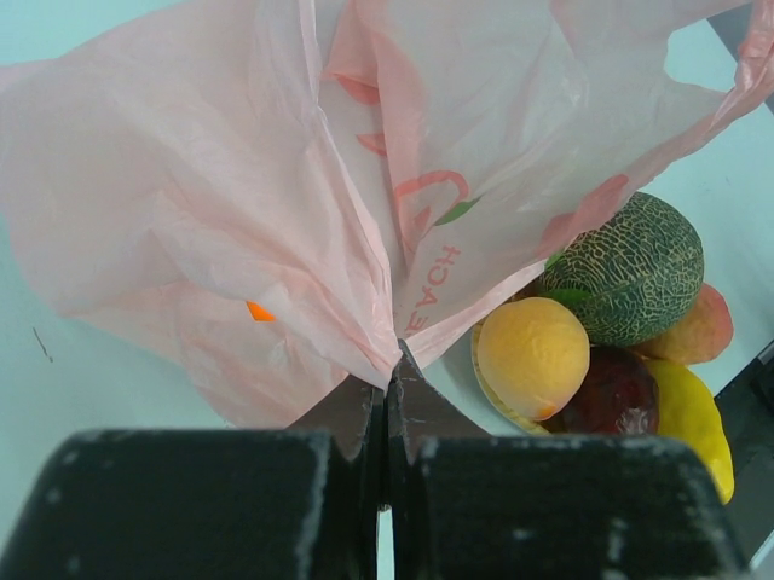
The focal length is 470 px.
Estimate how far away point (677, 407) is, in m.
0.348
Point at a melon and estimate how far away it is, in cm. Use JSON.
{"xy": [630, 277], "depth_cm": 30.8}
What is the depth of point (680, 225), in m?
0.319
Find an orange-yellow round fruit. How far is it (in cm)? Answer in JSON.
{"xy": [533, 343], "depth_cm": 29.8}
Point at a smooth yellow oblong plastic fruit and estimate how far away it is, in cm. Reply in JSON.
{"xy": [689, 416], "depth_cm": 34.2}
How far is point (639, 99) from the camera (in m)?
0.282
